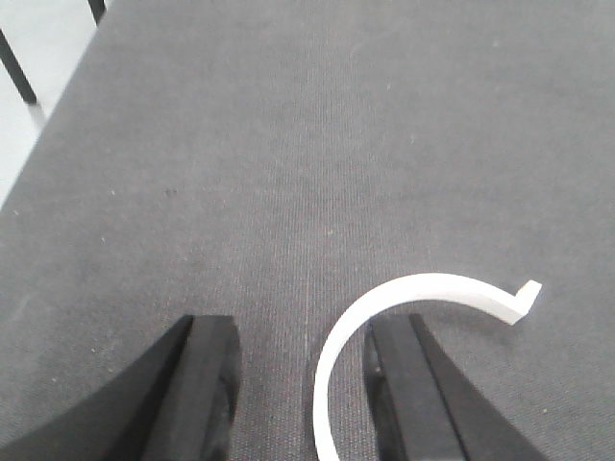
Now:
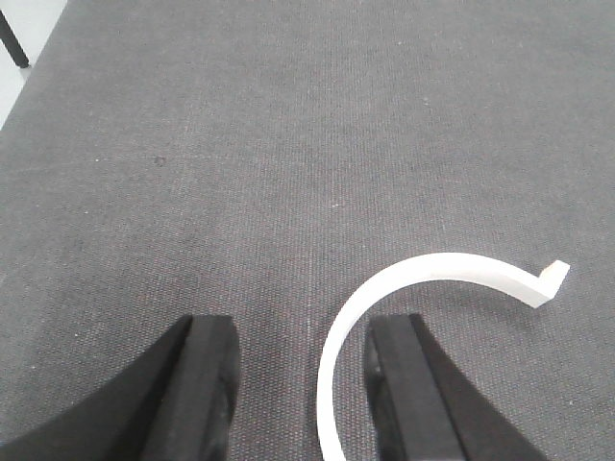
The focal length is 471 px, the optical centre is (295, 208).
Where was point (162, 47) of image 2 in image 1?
[173, 91]
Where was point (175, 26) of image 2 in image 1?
[184, 72]
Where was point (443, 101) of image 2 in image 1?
[428, 139]
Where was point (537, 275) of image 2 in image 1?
[513, 294]
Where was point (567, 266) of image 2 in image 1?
[539, 285]
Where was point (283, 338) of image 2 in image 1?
[283, 352]
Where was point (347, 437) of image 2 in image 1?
[341, 442]
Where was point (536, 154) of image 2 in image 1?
[512, 186]
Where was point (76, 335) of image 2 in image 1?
[93, 350]
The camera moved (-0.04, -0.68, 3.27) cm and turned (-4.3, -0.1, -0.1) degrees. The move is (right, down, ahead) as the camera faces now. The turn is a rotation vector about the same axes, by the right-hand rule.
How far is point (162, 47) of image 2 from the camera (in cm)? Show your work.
In image 1: (173, 91)
Lens distortion: small
Without the rotation = (173, 91) rotated by (4.3, 0.1, 0.1) degrees = (171, 53)
Parallax in x = 171 - 162 = 9 px, too small to triangulate
Depth ≈ 42.3 cm
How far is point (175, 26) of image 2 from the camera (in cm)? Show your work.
In image 1: (184, 72)
Lens distortion: small
Without the rotation = (184, 72) rotated by (4.3, 0.1, 0.1) degrees = (182, 33)
Parallax in x = 182 - 175 = 7 px, too small to triangulate
Depth ≈ 44.0 cm
